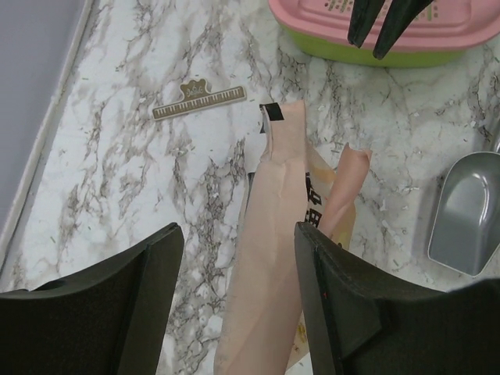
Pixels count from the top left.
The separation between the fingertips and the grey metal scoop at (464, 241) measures 0.32 m.
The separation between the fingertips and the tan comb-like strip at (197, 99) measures 0.35 m.
